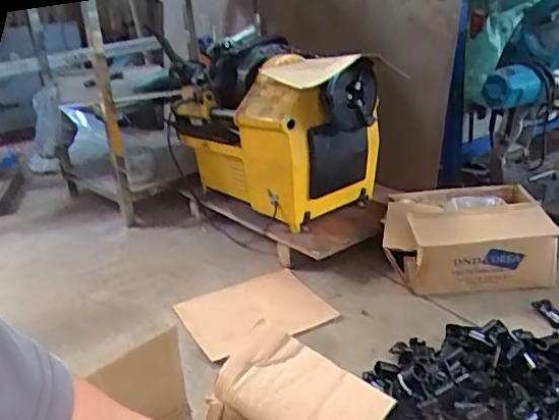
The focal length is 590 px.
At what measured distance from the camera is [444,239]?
4.254 feet

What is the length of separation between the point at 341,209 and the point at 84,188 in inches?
41.63

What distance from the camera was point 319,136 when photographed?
4.941 ft

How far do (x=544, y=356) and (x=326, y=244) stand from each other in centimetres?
60.9

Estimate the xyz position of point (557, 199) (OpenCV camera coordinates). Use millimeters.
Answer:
(839, -32, 1788)

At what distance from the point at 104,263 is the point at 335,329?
33.55 inches

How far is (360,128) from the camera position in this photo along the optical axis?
1.536 metres

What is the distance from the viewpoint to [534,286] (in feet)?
4.330

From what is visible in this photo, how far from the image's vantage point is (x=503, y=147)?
174.4 centimetres

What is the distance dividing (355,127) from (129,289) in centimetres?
72.6

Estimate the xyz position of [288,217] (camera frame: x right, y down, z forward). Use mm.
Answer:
(24, 20, 1548)

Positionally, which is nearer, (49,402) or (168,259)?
(49,402)

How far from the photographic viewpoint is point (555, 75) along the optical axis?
1.480 m

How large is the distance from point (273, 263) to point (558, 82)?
0.866m

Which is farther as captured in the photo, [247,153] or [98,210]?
[98,210]

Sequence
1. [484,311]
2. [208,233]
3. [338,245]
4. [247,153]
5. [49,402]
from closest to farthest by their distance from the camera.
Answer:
[49,402], [484,311], [338,245], [247,153], [208,233]

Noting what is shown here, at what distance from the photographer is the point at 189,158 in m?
1.919

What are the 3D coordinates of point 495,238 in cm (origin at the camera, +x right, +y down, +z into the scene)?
(46.7, 6.1, 128.1)

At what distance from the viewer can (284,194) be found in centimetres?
153.5

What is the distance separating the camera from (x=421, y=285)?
1339 millimetres

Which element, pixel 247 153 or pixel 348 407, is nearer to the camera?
pixel 348 407

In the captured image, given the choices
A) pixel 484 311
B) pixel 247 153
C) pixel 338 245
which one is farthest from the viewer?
pixel 247 153

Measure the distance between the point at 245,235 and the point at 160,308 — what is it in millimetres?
389
